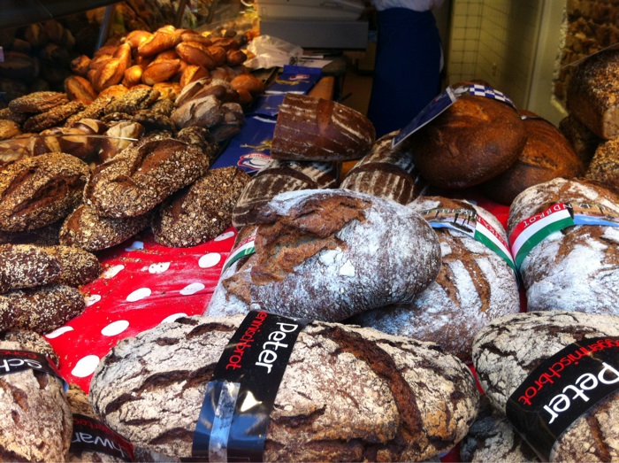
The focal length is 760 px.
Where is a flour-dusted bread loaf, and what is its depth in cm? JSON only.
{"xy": [331, 257], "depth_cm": 90.2}
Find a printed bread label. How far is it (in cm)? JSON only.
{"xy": [445, 104], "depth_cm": 118.6}
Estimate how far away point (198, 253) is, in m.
1.332
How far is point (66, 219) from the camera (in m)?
1.318
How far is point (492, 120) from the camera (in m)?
1.243
